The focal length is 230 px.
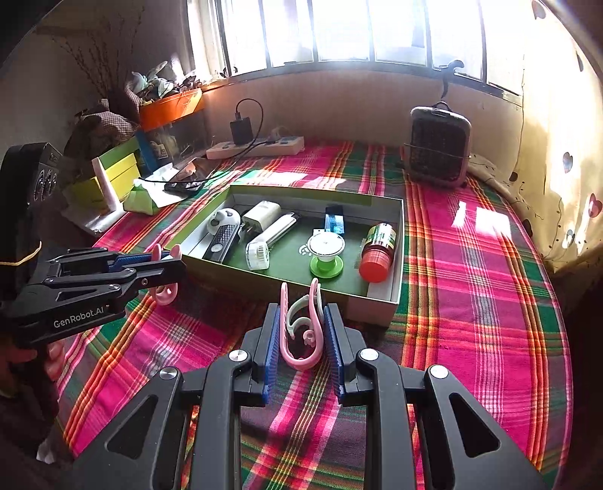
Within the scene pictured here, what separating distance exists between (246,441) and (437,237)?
0.29 m

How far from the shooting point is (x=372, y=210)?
0.886 feet

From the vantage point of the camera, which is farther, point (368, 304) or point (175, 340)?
point (175, 340)

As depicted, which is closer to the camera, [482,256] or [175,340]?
[175,340]

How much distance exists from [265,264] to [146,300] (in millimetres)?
151

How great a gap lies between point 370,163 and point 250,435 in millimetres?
474

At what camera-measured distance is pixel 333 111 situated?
50.7 cm

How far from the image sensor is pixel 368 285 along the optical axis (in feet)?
0.69

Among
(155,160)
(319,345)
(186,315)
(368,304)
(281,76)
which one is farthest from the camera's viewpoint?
(155,160)

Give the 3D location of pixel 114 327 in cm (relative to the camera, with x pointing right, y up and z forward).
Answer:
(-21.5, -8.7, 19.5)

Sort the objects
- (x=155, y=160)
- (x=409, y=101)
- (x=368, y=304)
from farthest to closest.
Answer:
(x=155, y=160) → (x=409, y=101) → (x=368, y=304)

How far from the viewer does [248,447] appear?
0.380ft

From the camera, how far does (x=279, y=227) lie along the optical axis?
27.2 centimetres

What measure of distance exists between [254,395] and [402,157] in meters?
0.53

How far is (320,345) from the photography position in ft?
0.35

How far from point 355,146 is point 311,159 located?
0.443ft

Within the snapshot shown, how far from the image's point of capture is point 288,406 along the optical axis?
14.0 cm

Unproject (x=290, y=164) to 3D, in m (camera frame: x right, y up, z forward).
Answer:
(-0.019, 0.179, 0.450)

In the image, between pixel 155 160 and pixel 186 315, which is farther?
pixel 155 160

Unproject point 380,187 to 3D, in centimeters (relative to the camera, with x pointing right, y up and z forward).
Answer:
(13.2, 10.7, 35.2)

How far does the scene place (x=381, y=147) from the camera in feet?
1.65

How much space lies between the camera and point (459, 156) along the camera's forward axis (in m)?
0.29

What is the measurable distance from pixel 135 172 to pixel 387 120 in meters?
0.70
